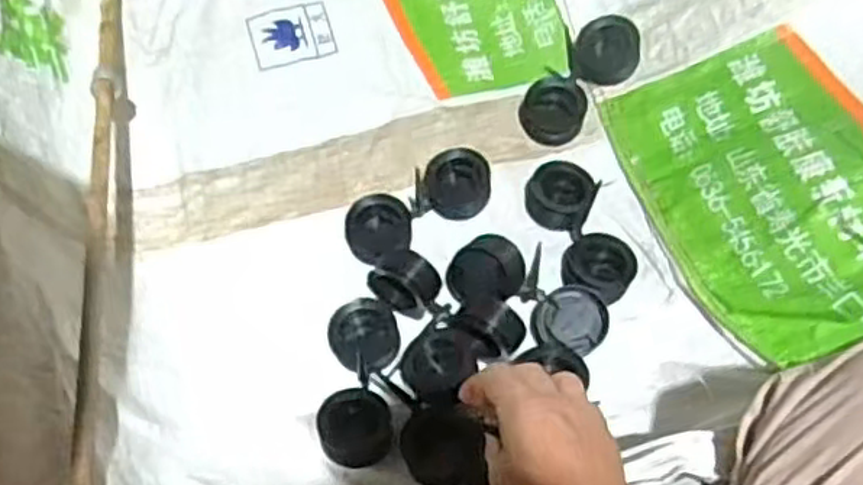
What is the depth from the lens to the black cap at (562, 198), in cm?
79.7
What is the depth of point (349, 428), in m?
0.69
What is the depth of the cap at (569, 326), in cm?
73.0
